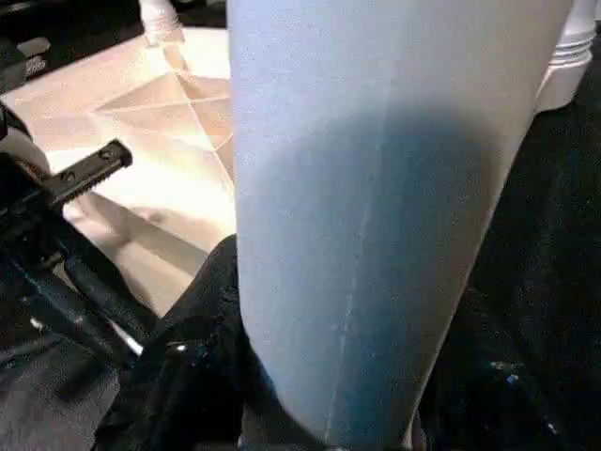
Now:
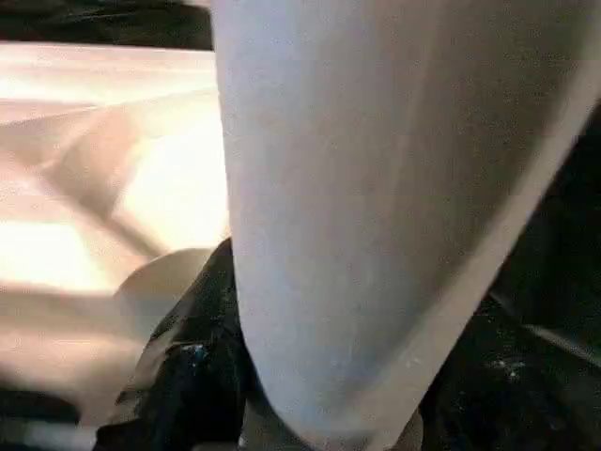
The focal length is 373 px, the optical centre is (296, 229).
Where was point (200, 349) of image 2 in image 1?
on the gripper
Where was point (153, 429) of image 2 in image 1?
on the gripper
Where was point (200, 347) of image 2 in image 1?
on the gripper
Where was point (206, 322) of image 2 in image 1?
on the gripper
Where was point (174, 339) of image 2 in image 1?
on the gripper
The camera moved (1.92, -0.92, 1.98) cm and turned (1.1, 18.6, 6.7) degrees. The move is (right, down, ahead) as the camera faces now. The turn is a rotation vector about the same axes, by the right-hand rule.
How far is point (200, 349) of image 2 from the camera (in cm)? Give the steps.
In image 1: it moves with the camera, so can't triangulate
Estimated depth ≈ 6.5 cm
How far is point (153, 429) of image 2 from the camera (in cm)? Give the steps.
In image 1: it moves with the camera, so can't triangulate
Estimated depth ≈ 5.4 cm
